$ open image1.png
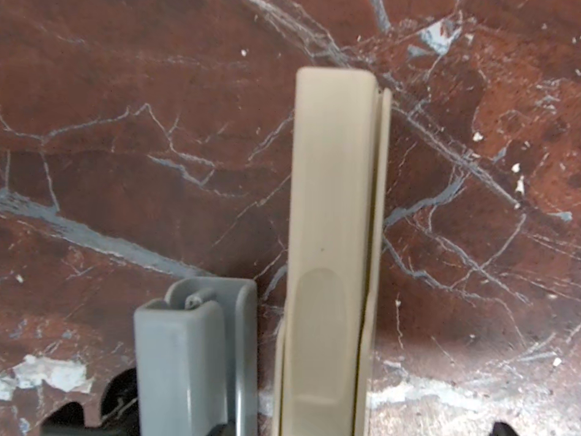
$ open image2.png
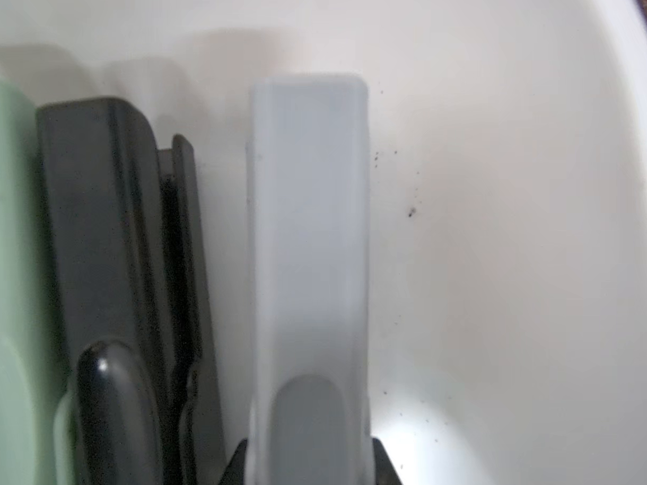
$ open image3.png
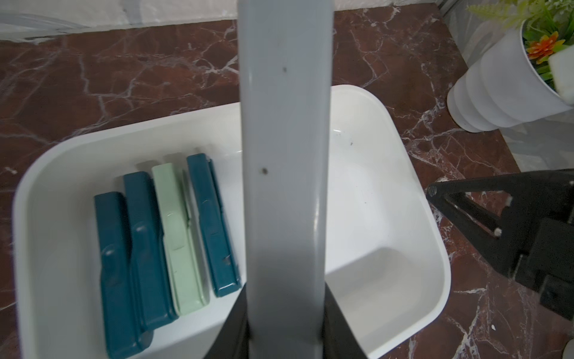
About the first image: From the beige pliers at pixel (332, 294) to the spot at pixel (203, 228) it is 64 millimetres.
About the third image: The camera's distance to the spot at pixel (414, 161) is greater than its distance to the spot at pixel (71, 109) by 84 millimetres.
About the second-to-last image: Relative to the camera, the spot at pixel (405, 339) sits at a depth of 121 millimetres.
